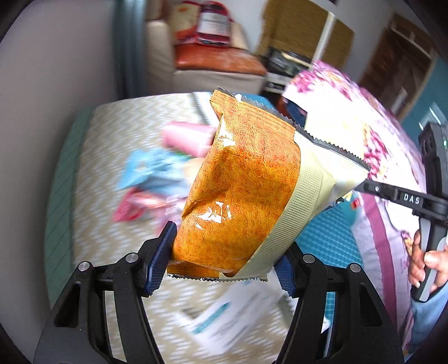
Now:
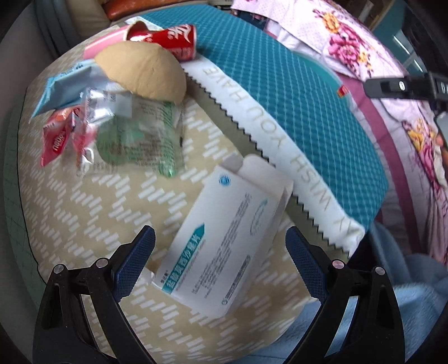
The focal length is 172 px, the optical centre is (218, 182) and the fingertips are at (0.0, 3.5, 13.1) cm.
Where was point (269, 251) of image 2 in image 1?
[259, 324]
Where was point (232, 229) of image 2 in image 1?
[244, 308]
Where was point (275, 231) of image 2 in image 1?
[267, 314]
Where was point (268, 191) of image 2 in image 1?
[271, 290]
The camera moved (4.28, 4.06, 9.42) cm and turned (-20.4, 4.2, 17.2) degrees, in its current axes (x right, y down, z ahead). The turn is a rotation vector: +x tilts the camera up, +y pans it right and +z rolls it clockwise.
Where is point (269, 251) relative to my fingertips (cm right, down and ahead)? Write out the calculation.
Match in image 1: (259, 324)
Lens distortion: too large to triangulate
Depth by eye ~ 14.1 cm
Right of the camera ~ 4.6 cm
Down from the camera ~ 6.2 cm
From the fingertips = (right, down, depth) - fingertips = (4.6, 6.2, 14.1) - (0.0, 3.5, 13.1) = (4.6, 2.7, 1.0) cm
Between the fingers? no
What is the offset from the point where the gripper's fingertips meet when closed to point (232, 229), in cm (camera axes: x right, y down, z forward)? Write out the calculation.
Match in image 1: (244, 308)
Lens distortion: too large to triangulate
Depth by eye ~ 12.1 cm
Right of the camera = (x - centre x) * depth / focal length = (232 - 218) * 12.1 / 172 = 1.0 cm
Down from the camera = (y - centre y) * depth / focal length = (229 - 182) * 12.1 / 172 = 3.3 cm
From the fingertips = (right, down, depth) - fingertips = (1.0, 3.3, 12.1) - (0.0, 3.5, 13.1) = (1.0, -0.2, -1.0) cm
Between the fingers? yes
